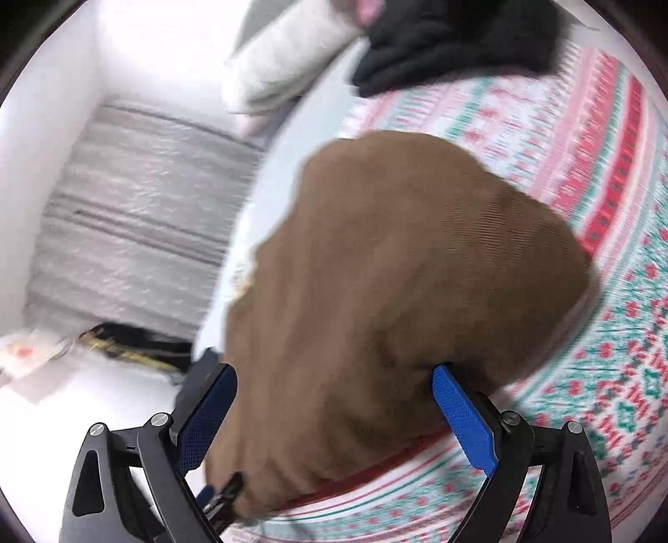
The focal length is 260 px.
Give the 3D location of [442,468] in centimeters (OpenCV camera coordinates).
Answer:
(5.9, 9.6, 10.8)

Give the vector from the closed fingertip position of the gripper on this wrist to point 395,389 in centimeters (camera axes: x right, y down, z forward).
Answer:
(2.8, 1.0, -1.4)

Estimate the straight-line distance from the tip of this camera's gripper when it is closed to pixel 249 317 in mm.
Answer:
288

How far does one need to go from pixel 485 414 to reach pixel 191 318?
2533 mm

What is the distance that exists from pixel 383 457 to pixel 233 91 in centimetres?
162.1

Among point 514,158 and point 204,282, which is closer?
point 514,158

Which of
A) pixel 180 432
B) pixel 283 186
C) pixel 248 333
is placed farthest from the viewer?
pixel 283 186

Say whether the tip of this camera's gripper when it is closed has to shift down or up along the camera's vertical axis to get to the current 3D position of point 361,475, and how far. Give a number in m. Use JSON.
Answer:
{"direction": "down", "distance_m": 0.094}

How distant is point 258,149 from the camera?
2429 millimetres

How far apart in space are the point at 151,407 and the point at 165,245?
1.475m

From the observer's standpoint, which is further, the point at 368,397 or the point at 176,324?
the point at 176,324

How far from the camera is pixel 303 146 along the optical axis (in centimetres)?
62.8

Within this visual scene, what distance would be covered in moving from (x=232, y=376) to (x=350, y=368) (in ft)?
0.188

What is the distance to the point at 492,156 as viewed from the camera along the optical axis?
0.133m

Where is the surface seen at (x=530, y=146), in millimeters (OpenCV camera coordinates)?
(124, -93, 107)

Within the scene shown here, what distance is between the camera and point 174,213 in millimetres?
2052

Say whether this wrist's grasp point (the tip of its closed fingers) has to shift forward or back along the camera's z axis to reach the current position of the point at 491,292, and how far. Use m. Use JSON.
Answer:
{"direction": "back", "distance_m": 0.043}

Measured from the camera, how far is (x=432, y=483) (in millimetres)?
109

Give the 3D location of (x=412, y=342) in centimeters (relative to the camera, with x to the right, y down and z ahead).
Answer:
(3.4, 2.2, 10.9)

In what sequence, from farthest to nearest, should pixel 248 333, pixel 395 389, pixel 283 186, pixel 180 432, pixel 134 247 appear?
pixel 134 247 → pixel 283 186 → pixel 248 333 → pixel 395 389 → pixel 180 432

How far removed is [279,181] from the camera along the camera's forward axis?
2.421 ft

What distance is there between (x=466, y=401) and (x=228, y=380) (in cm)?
9.8

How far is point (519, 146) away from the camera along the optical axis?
0.114 metres

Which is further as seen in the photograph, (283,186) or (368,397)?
(283,186)

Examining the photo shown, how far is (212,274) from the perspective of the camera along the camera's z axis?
226.1 centimetres

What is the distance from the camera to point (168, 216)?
2.021 metres
